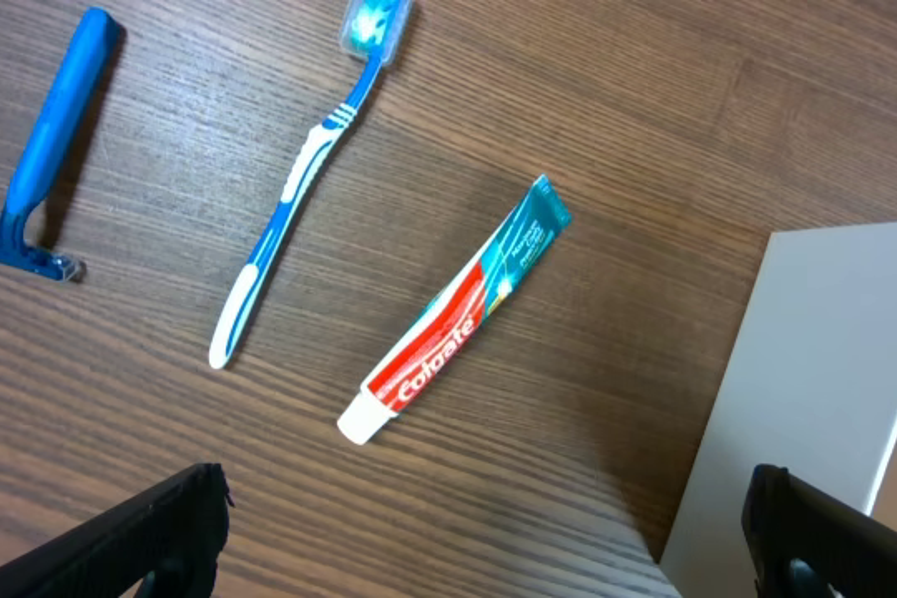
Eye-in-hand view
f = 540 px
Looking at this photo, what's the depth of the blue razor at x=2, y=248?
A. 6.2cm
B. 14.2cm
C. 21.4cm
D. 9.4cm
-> C
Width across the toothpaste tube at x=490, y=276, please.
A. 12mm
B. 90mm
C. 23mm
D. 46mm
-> C
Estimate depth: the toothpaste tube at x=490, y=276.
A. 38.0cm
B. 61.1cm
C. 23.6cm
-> C
